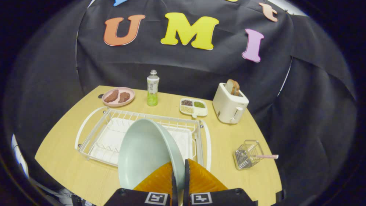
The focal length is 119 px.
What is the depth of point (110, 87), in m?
0.771
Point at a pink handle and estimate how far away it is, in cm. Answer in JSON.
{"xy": [268, 156], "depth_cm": 27.7}
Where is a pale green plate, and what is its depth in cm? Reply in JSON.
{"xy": [144, 152], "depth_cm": 22.0}
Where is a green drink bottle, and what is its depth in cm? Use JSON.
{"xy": [152, 88], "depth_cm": 56.7}
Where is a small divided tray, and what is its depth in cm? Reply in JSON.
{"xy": [193, 107], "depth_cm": 66.5}
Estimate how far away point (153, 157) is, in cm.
20.5
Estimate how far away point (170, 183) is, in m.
0.090
